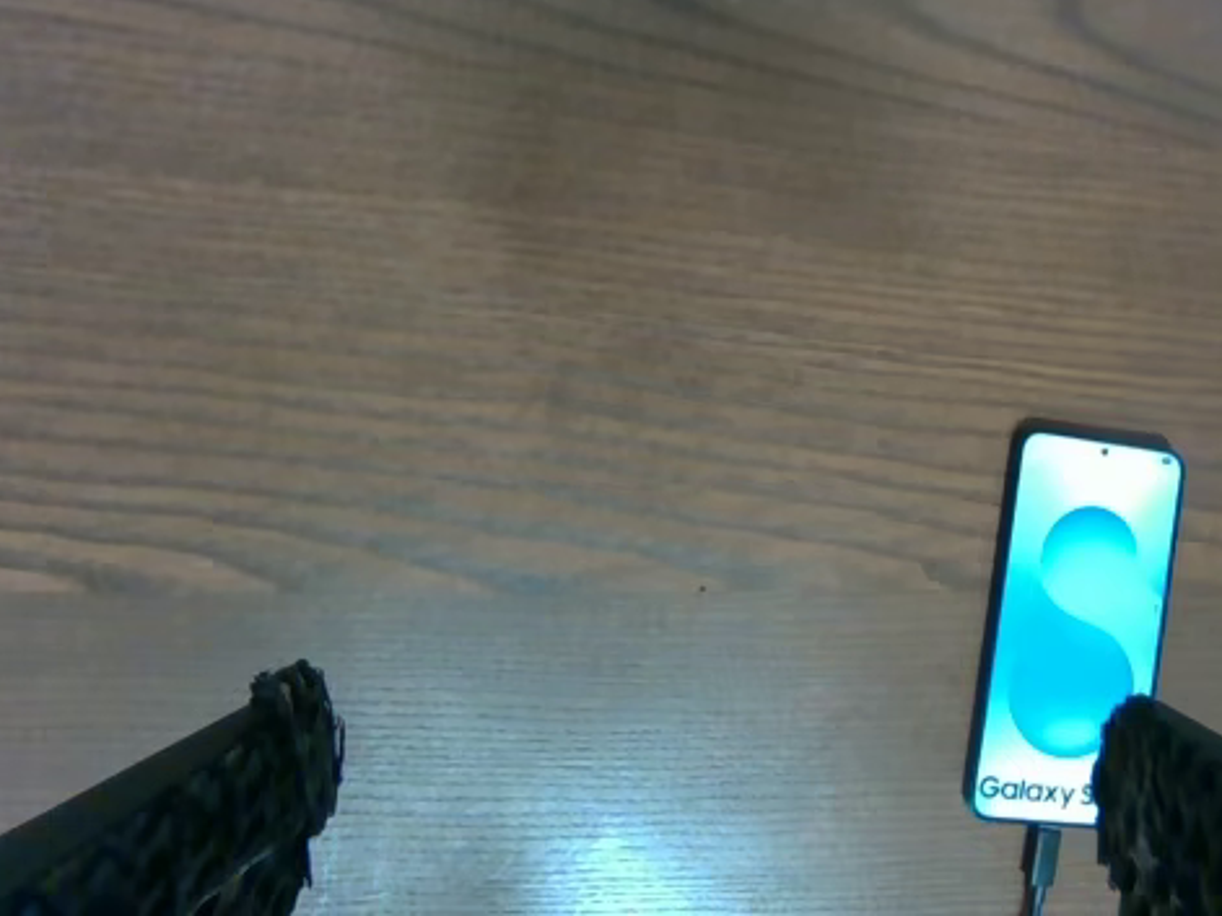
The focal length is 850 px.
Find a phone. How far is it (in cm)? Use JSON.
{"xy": [1093, 478], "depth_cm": 34.2}
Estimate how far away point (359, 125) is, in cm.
30.0
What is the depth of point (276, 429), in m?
0.295
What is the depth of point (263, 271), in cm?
29.4
